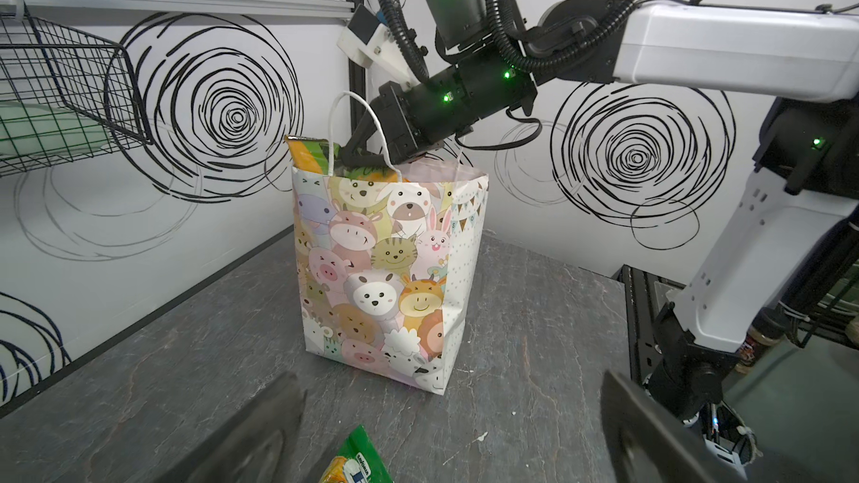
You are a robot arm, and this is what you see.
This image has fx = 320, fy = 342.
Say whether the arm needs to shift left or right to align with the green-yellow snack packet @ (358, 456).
left
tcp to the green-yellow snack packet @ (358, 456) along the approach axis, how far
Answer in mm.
approx. 128 millimeters
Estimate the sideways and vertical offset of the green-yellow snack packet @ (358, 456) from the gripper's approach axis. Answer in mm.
left: 101 millimeters, down: 296 millimeters
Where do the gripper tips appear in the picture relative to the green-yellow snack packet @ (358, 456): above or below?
above
